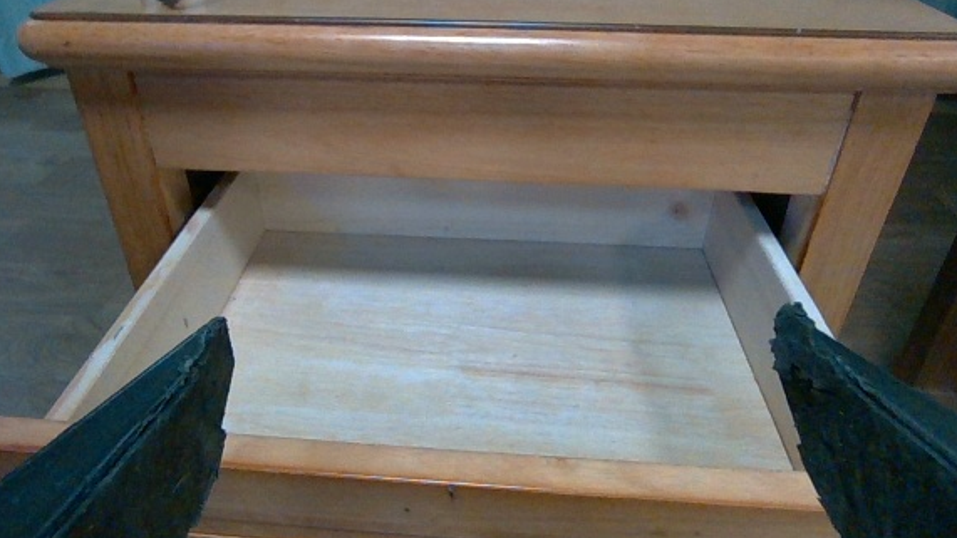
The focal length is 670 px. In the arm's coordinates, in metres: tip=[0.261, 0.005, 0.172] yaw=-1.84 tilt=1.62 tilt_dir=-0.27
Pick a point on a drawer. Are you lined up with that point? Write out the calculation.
Drawer: at (488, 470)
Where the gripper would land, going straight down: below the picture
Offset right in the picture ~ 0.005 m
Offset up in the picture ~ 0.074 m
Picture right, in the arm's axes = (cos(yaw), sin(yaw)) = (cos(-1.84), sin(-1.84)) = (-0.266, -0.964)
Picture up, in the arm's axes = (-sin(yaw), cos(yaw)) = (0.964, -0.266)
Move = offset right * picture right + offset up * picture up = 0.005 * (-0.266, -0.964) + 0.074 * (0.964, -0.266) = (0.070, -0.025) m
New position = tip + move = (0.261, 0.005) + (0.070, -0.025) = (0.331, -0.020) m
Distance to move = sqrt(0.070**2 + (-0.025)**2) = 0.074 m
Lined up (within 0.02 m)? 0.074 >= 0.02, so no
